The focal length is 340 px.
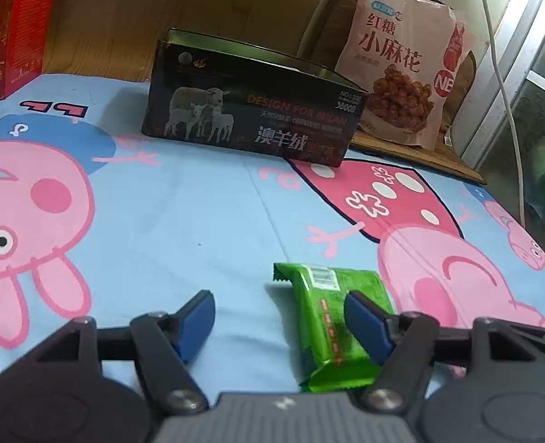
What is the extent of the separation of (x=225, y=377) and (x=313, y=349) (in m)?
0.043

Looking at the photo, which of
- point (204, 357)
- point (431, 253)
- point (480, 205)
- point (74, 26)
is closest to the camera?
point (204, 357)

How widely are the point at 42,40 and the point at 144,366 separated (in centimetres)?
42.2

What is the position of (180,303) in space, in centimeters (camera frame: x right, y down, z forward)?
(-4.6, 4.1, 16.2)

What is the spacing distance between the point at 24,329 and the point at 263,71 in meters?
0.254

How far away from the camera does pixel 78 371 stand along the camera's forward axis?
0.205ft

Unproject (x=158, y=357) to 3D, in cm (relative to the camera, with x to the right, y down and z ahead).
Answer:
(-2.8, 3.4, 7.6)

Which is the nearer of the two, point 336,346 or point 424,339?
point 424,339

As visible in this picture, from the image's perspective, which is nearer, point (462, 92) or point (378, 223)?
point (378, 223)

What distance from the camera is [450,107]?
619 millimetres

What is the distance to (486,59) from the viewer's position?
0.559 m

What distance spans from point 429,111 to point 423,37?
11.7 centimetres

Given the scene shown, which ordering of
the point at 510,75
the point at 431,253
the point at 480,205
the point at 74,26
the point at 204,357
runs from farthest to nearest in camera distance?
1. the point at 510,75
2. the point at 480,205
3. the point at 74,26
4. the point at 431,253
5. the point at 204,357

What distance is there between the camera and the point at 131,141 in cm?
26.3

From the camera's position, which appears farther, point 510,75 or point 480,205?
point 510,75

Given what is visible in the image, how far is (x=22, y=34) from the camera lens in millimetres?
244

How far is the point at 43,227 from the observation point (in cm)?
16.3

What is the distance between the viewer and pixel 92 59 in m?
0.370

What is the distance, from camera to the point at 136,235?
0.187 m

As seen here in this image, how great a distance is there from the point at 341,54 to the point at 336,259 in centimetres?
34.0

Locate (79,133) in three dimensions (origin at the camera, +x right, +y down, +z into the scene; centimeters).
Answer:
(-16.4, -7.4, 24.8)

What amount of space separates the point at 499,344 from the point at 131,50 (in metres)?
0.481

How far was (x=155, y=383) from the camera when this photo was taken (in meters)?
0.065
